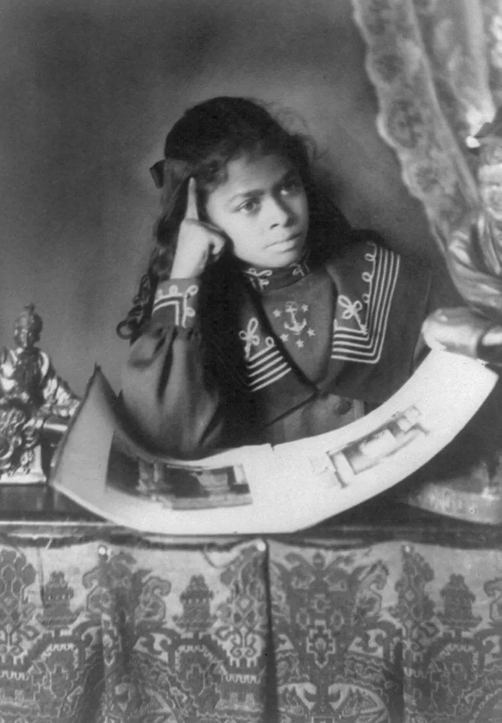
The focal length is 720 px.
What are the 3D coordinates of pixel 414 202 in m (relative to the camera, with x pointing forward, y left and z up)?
(2.45, -0.55, 0.54)

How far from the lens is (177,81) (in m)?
2.51

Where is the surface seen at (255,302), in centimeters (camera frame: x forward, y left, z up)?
(250, -2, 20)

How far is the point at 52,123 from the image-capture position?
8.38 feet

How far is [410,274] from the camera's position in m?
2.46

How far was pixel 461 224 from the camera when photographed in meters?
2.43

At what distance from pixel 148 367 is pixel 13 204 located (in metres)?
0.77

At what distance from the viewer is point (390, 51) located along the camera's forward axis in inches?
96.2

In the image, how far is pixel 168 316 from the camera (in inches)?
96.3

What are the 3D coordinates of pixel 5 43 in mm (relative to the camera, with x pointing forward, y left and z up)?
(2570, 871, 1129)

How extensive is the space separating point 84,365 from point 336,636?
49.1 inches

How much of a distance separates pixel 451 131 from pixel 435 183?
179 millimetres

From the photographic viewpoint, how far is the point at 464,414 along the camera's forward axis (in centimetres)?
233

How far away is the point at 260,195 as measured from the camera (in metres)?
2.45

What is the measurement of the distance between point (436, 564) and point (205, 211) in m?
1.39

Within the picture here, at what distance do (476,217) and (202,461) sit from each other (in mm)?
1233

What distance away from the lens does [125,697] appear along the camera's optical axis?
2360 mm

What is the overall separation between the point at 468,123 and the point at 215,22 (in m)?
0.94
